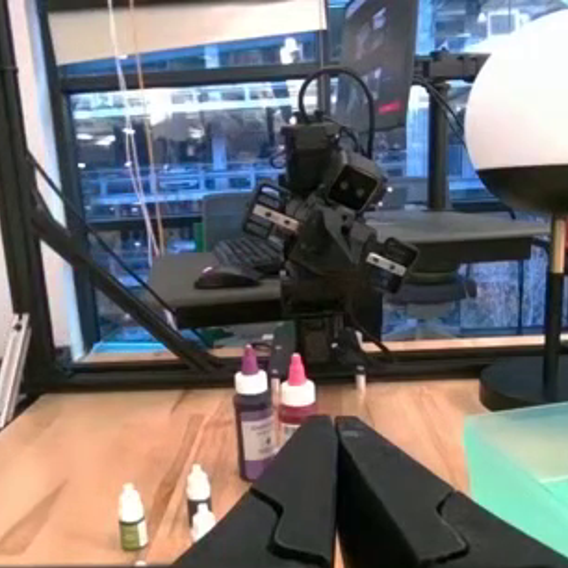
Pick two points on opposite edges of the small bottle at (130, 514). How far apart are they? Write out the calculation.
True size ≈ 4.7 cm
Edge pixels: (127, 483), (135, 549)
Size in the image = sqrt((135 - 127)^2 + (549 - 483)^2) = 66 px
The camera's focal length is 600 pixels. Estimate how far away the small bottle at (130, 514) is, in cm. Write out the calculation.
Depth = focal length * true size / size in the image = 600 * 4.7 / 66 = 42.7 cm
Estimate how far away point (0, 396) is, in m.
0.704
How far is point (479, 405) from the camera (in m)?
0.657
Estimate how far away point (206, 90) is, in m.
3.580
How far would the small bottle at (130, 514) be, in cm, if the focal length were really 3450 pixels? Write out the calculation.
Depth = focal length * true size / size in the image = 3450 * 4.7 / 66 = 245.7 cm
